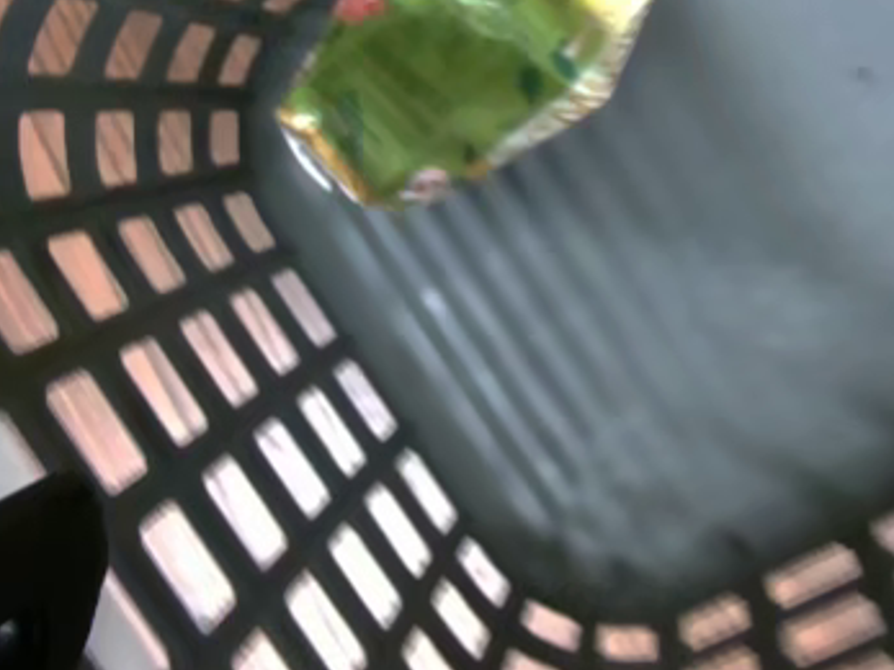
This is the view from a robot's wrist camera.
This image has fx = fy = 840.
In end-effector terms, how much left/right and up/down until the tool tip points at the green packet (mm)? Answer in a sentence.
Translate 18 millimeters left and 10 millimeters up.
By how much should the gripper move forward to bring its tips level with the green packet (mm)? Tell me briefly.
161 millimeters.
